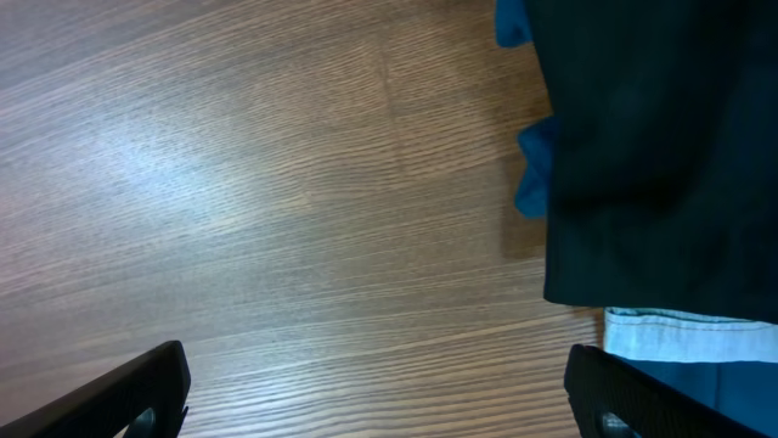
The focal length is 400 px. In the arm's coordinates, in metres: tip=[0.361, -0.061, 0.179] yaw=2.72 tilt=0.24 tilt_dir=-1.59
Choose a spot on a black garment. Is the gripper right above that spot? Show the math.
Black garment: at (660, 66)
Where the gripper would land: (413, 212)
Gap right in the picture ~ 0.110 m
Gap up in the picture ~ 0.084 m
Picture right, in the arm's axes = (cos(yaw), sin(yaw)) = (cos(2.72), sin(2.72)) = (-0.912, 0.409)
Picture up, in the arm's axes = (-sin(yaw), cos(yaw)) = (-0.409, -0.912)
Move = gap right * picture right + gap up * picture up = 0.110 * (-0.912, 0.409) + 0.084 * (-0.409, -0.912) = (-0.135, -0.032) m
New position = tip + move = (0.361, -0.061) + (-0.135, -0.032) = (0.226, -0.093) m
Length of the move = sqrt((-0.135)**2 + (-0.032)**2) = 0.139 m
Lined up (within 0.02 m)? 0.139 >= 0.02, so no
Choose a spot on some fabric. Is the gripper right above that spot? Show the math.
Fabric: at (660, 335)
Where the gripper would land: (413, 212)
Gap right in the picture ~ 0.154 m
Gap up in the picture ~ -0.065 m
Picture right, in the arm's axes = (cos(yaw), sin(yaw)) = (cos(2.72), sin(2.72)) = (-0.912, 0.409)
Picture up, in the arm's axes = (-sin(yaw), cos(yaw)) = (-0.409, -0.912)
Move = gap right * picture right + gap up * picture up = 0.154 * (-0.912, 0.409) + (-0.065) * (-0.409, -0.912) = (-0.114, 0.122) m
New position = tip + move = (0.361, -0.061) + (-0.114, 0.122) = (0.247, 0.061) m
Length of the move = sqrt((-0.114)**2 + 0.122**2) = 0.167 m
Lined up (within 0.02 m)? 0.167 >= 0.02, so no
